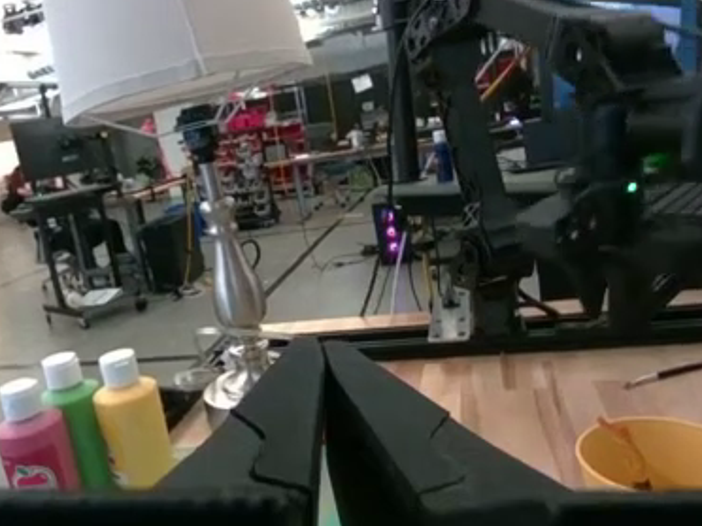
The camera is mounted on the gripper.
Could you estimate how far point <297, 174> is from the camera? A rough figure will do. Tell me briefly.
Estimated at 182 inches.
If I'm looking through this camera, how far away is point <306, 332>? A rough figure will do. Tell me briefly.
It's 28 inches away.
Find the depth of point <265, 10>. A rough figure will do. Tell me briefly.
I'd say 19 inches.
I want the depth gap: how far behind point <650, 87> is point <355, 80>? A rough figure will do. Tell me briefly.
Point <355, 80> is 158 inches farther back.
